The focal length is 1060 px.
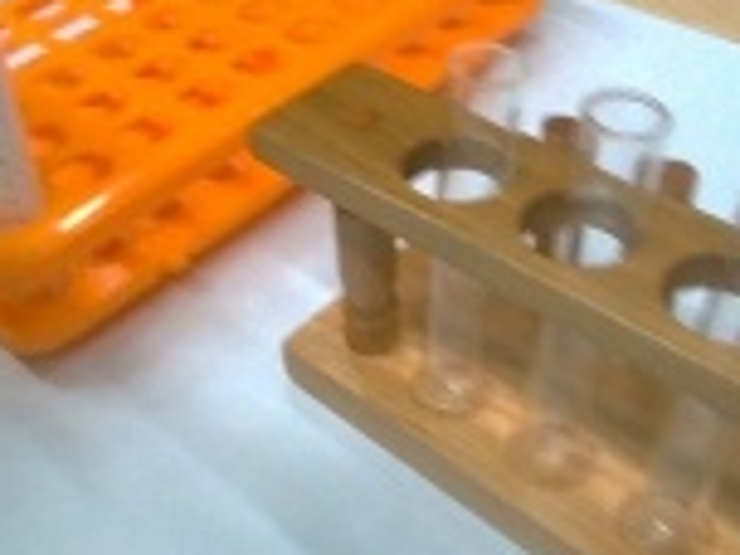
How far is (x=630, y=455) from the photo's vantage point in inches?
9.74

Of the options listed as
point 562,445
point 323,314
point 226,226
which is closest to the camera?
point 562,445

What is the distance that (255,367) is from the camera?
0.29m

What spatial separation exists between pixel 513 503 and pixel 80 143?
0.504 ft

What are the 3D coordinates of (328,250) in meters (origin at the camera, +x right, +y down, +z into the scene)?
(-0.013, -0.009, 0.328)

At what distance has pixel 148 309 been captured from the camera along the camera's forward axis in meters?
0.31

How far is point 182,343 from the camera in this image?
303mm

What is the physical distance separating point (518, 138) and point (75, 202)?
0.12 m

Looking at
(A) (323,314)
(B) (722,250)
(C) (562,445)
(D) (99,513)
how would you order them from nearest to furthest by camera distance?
(B) (722,250) → (C) (562,445) → (D) (99,513) → (A) (323,314)

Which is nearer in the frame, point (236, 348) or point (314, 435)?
point (314, 435)

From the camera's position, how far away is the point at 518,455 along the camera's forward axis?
0.25m

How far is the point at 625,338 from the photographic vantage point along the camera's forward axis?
0.18 m

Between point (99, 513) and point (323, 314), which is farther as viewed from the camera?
point (323, 314)

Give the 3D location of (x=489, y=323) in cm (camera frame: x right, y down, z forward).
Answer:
(3.1, 1.2, 28.0)

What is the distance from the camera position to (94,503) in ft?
0.87

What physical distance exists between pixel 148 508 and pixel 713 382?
0.15 m

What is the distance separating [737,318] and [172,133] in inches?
6.72

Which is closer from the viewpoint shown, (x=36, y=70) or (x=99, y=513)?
(x=99, y=513)

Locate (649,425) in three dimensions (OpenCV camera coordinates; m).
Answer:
(0.065, 0.034, 0.253)

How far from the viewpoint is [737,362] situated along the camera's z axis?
174 mm

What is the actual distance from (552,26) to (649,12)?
0.214 ft

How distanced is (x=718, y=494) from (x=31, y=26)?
0.25 metres

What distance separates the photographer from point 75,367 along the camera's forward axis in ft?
0.98
